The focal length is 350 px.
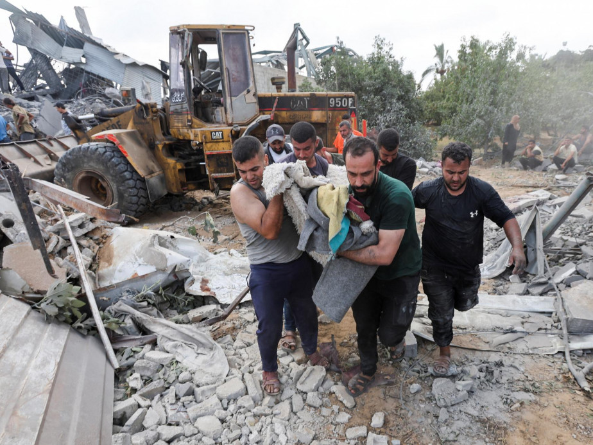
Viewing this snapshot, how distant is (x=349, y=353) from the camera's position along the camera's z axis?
2937 millimetres

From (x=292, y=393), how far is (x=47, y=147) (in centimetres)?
742

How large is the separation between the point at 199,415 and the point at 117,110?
7.04 meters

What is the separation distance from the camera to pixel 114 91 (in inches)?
622

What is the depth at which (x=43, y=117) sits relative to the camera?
1171 cm

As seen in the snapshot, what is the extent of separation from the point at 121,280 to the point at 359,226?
268 centimetres

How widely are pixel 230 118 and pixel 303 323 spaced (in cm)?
420

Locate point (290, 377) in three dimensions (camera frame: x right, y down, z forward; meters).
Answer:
(-0.05, 1.16, 2.66)

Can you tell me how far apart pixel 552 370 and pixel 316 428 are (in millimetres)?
1830

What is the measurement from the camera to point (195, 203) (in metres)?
7.53

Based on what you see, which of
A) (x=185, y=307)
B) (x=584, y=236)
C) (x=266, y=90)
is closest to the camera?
(x=185, y=307)

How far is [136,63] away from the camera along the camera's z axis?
16386mm

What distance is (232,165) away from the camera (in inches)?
231

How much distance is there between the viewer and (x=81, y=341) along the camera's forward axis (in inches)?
104

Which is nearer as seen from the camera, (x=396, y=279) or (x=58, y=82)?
(x=396, y=279)

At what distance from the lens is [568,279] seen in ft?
11.6

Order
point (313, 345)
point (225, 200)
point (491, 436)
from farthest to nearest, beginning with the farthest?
point (225, 200) → point (313, 345) → point (491, 436)

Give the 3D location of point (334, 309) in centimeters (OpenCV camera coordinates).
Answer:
(23, 52, 211)

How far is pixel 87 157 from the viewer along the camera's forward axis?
6015mm

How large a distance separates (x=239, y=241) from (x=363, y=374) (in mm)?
3496

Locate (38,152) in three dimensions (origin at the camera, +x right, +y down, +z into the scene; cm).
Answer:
(-523, -141, 710)

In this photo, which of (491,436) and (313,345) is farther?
(313,345)

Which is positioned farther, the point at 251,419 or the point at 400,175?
the point at 400,175
